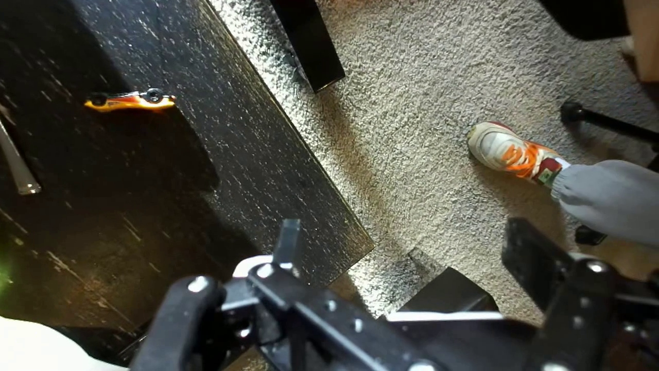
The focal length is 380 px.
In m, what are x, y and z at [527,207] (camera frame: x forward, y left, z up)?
(1.082, -0.560, -0.055)

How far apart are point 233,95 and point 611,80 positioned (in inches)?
45.09

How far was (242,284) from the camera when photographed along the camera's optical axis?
115mm

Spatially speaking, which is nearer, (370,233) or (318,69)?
(318,69)

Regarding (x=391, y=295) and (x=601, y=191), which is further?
(x=391, y=295)

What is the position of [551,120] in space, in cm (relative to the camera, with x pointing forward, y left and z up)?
(104.5, -60.5, 18.7)

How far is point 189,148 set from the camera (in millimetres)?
387

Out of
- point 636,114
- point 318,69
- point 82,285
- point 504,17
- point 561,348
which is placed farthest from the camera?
point 636,114

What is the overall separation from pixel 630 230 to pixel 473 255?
39.9 centimetres

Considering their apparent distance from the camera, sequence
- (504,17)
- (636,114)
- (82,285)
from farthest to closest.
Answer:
(636,114), (504,17), (82,285)

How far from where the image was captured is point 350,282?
100.0 centimetres

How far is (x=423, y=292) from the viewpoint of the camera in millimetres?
848

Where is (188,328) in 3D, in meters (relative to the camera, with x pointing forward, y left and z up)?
(0.090, 0.034, -0.034)

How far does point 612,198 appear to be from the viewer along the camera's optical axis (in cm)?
74.1

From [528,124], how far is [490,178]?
176 mm

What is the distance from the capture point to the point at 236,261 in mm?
430

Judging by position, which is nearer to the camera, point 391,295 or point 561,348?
point 561,348

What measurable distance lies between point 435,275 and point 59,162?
3.035 ft

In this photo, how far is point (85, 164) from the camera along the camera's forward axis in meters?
0.360

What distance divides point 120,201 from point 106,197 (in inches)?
0.50

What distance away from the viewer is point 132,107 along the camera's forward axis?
336 mm

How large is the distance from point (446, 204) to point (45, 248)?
87.0 cm

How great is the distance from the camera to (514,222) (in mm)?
155
